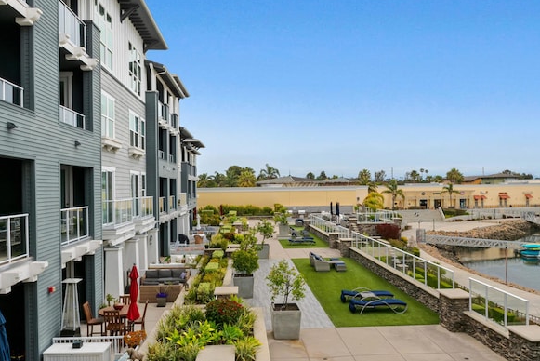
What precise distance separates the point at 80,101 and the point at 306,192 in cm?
5194

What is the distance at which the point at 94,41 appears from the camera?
14.2 m

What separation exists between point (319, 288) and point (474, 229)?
4678 cm

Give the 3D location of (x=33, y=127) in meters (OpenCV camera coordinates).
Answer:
(-5.46, -1.23, 10.09)

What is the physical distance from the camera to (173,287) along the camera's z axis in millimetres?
16496

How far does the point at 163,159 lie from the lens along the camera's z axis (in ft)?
83.7

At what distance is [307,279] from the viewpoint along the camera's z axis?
66.3ft

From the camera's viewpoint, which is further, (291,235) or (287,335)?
(291,235)

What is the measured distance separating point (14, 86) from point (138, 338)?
624 centimetres

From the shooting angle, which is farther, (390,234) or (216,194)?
(216,194)

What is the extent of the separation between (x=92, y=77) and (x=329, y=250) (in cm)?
1962

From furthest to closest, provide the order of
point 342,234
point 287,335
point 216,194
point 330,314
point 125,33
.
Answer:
point 216,194 > point 342,234 > point 125,33 > point 330,314 > point 287,335

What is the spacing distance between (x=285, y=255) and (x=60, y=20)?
19.2 m

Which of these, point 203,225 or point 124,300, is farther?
point 203,225

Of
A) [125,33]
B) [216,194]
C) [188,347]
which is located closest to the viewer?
[188,347]

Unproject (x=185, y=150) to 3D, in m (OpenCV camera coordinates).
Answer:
(-7.67, -2.73, 39.61)

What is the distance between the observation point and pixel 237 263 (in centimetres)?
1757

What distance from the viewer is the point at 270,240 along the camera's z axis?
3609 centimetres

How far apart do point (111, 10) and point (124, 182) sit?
7.03 m

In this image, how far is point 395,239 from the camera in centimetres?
3748

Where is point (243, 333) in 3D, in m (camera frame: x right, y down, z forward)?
(-0.64, 3.77, 10.71)

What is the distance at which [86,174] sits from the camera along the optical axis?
46.0 feet

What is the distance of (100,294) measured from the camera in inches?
561
